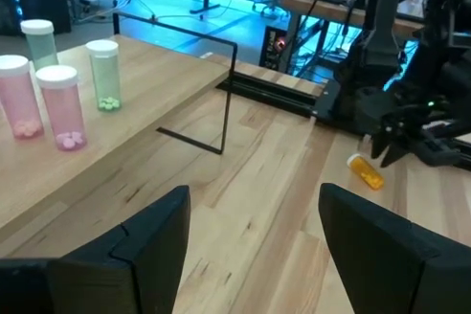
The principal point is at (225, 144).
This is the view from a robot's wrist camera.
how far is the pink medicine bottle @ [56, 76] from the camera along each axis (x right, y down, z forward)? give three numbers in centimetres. (-11.8, -4.8, 21.4)
